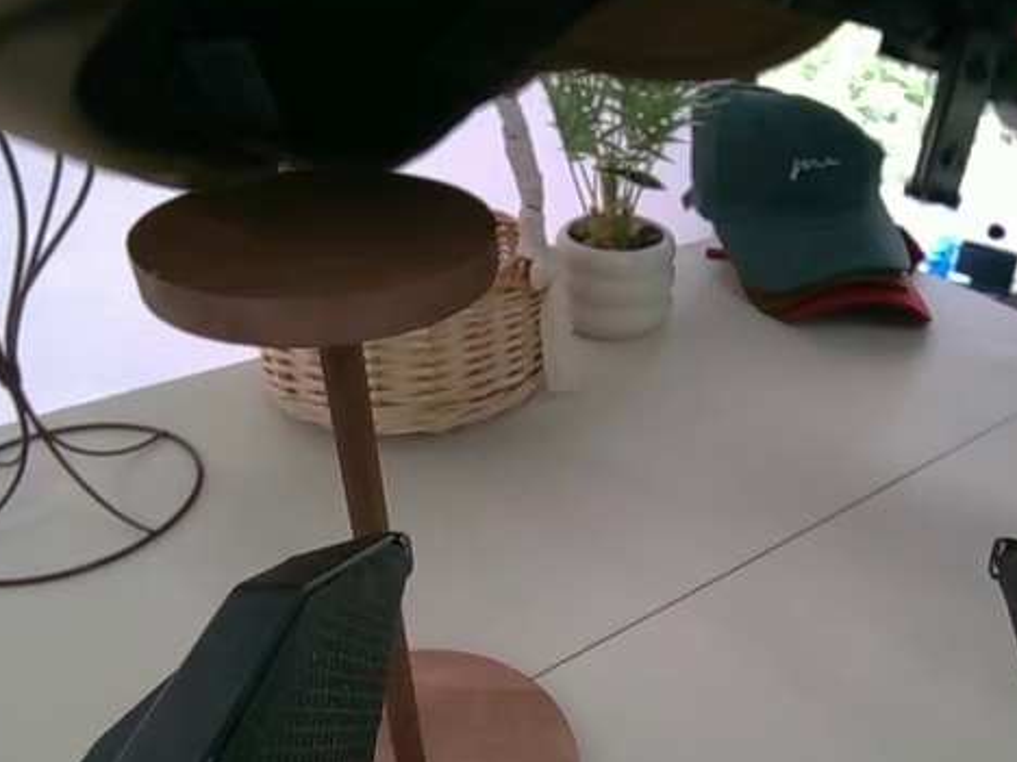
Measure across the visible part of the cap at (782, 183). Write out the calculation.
True span ≈ 17.9 cm
Edges: (693, 199), (882, 167)
Apparent span = √((882 − 693)² + (199 − 167)²) = 192 px
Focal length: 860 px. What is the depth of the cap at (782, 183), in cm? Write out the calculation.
Depth = focal length × true span ÷ apparent span = 860 × 17.9 ÷ 192 = 80.2 cm
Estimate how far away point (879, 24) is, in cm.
20.4
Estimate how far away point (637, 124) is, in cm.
62.8
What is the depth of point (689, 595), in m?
0.47
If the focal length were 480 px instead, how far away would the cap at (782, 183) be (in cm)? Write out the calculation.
Depth = focal length × true span ÷ apparent span = 480 × 17.9 ÷ 192 = 44.8 cm
